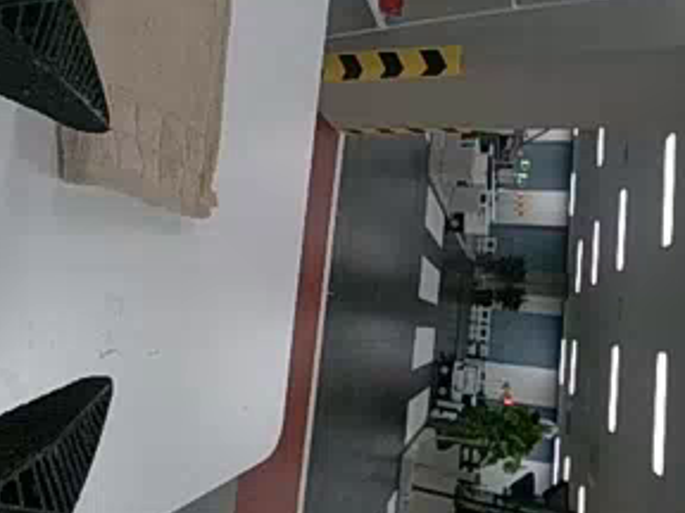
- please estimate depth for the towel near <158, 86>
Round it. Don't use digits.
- Thirty-five centimetres
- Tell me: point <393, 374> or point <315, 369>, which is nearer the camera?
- Point <315, 369>
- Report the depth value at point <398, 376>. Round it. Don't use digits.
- Five hundred eighty centimetres
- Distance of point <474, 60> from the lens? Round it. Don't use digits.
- Two hundred twenty-two centimetres
